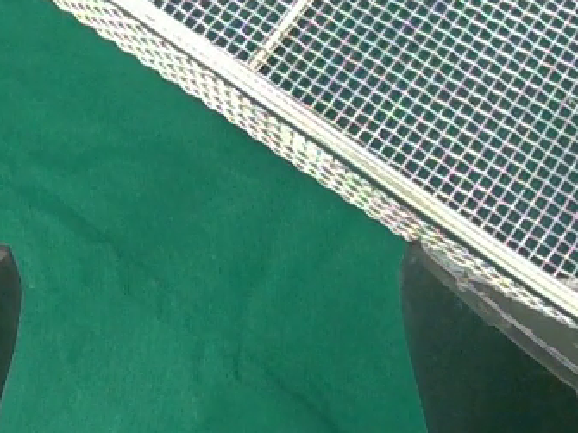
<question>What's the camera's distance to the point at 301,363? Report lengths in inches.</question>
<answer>roughly 10.5 inches</answer>
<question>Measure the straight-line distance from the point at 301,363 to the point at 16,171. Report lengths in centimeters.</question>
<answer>roughly 12.6 centimeters</answer>
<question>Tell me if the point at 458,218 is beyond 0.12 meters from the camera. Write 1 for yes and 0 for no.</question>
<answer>1</answer>
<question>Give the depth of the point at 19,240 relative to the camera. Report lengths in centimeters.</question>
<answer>roughly 26.6 centimeters</answer>
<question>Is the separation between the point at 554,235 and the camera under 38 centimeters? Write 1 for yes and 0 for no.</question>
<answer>1</answer>
